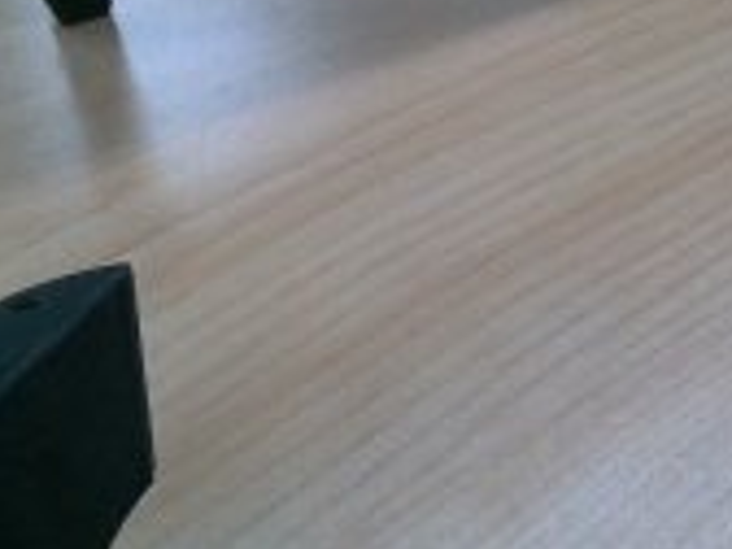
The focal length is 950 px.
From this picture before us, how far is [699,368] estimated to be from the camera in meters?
0.185

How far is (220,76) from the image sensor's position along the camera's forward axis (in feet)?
0.873

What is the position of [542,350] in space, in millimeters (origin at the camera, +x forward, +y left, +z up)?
(192, -37, -16)

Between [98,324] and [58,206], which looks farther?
[58,206]

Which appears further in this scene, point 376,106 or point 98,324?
point 376,106

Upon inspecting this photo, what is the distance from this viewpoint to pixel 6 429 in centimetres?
7.6

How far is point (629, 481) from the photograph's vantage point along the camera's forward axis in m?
0.169

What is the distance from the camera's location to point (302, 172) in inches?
9.28

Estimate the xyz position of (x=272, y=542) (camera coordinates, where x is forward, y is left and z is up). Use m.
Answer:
(0.167, 0.015, -0.046)

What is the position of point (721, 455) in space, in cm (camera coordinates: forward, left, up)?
(17.1, -6.7, -3.4)

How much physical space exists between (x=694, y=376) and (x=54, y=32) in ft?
0.679

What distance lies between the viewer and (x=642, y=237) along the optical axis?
0.212 meters

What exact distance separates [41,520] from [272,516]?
93 millimetres

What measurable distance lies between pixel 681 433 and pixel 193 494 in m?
0.091

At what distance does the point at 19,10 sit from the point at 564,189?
0.176 metres

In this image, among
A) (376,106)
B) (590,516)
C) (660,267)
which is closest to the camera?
(590,516)

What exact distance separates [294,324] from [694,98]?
0.127 meters

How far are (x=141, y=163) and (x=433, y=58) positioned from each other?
0.279ft

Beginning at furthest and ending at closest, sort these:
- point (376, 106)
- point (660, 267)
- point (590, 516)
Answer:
point (376, 106)
point (660, 267)
point (590, 516)

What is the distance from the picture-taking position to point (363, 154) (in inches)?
9.40

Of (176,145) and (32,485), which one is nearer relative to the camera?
(32,485)

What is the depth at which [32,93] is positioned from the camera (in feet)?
0.867

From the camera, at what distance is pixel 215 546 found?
168mm
